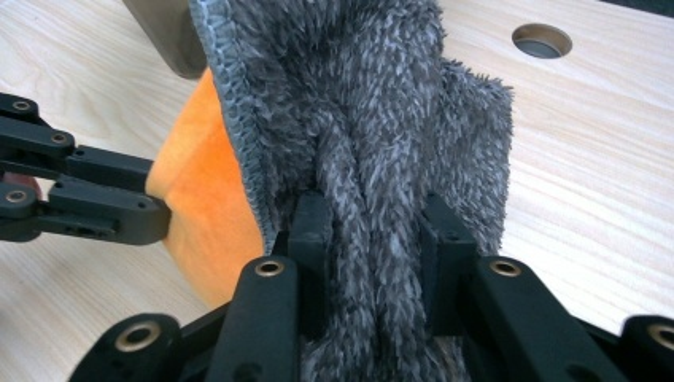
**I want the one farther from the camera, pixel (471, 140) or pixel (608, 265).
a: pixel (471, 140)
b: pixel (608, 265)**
b

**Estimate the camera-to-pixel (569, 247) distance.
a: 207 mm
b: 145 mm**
a

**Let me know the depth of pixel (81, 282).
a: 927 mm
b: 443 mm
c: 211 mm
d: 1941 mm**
c

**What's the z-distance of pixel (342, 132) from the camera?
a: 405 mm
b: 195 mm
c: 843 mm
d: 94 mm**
d

